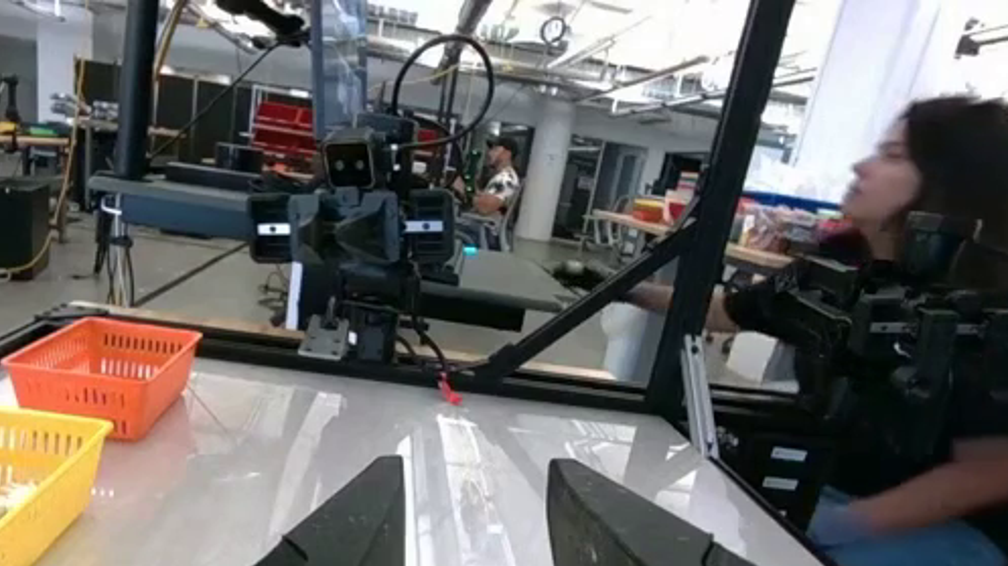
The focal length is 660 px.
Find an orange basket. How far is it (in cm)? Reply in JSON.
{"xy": [114, 351], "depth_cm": 63.2}
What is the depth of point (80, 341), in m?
0.609
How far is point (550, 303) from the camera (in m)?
1.120
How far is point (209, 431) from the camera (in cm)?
56.1
